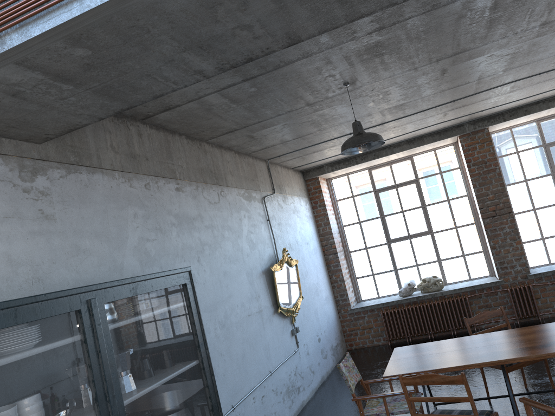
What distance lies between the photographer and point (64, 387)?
254 centimetres

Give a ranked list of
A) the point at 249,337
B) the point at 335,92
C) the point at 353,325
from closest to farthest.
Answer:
the point at 335,92, the point at 249,337, the point at 353,325

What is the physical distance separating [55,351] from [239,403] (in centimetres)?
317

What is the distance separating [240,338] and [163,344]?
96.3 inches

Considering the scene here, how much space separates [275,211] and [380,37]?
423 centimetres

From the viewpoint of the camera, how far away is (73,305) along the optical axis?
2712 millimetres

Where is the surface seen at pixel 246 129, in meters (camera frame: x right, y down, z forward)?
(-0.40, -1.01, 6.20)

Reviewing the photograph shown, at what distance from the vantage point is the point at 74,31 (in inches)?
87.6

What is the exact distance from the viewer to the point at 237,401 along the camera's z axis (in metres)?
5.30

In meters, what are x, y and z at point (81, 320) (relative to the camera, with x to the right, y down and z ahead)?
(-1.12, 0.65, 2.75)

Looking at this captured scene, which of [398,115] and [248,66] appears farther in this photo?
[398,115]

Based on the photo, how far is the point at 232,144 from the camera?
6.76m

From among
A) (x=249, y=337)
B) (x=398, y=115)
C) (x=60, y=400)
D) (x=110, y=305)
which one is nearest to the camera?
(x=60, y=400)

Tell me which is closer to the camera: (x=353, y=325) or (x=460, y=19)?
(x=460, y=19)

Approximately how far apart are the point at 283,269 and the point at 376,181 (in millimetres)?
4183

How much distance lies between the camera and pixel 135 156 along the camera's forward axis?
4697 millimetres

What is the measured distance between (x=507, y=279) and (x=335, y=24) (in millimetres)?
7833

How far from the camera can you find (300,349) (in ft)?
24.7

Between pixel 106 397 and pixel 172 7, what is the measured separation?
7.04ft

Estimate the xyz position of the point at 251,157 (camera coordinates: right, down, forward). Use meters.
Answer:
(-0.42, -0.80, 7.68)

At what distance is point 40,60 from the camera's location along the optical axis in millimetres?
2408

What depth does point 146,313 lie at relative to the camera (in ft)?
10.9
